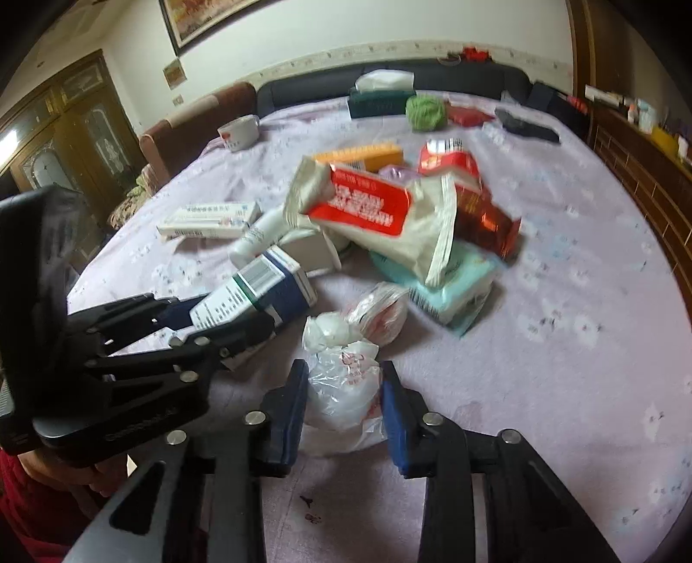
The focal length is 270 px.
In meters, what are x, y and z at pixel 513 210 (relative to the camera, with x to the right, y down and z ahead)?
(0.165, -0.085, 0.205)

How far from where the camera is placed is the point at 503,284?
6.29 inches

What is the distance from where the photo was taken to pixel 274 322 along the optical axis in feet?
0.53

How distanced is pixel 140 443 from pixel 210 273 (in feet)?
0.60

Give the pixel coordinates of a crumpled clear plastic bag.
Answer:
(346,386)

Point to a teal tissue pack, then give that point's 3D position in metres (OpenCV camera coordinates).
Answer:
(450, 286), at (0.062, -0.007, 0.141)

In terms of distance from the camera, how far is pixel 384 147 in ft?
0.91

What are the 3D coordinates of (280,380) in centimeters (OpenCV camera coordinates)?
(-3.6, 4.8, 15.0)

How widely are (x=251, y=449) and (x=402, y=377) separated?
0.308ft

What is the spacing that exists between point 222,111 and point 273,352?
1969mm

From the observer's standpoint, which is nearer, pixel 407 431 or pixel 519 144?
pixel 407 431

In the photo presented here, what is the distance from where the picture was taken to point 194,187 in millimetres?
402

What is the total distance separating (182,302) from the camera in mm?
152

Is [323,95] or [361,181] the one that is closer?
[361,181]

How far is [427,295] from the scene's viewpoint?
0.15m

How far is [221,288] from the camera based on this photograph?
158mm

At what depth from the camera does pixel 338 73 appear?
1.18 metres

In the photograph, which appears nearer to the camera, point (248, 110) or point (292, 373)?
point (292, 373)

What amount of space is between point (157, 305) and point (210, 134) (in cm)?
183.3
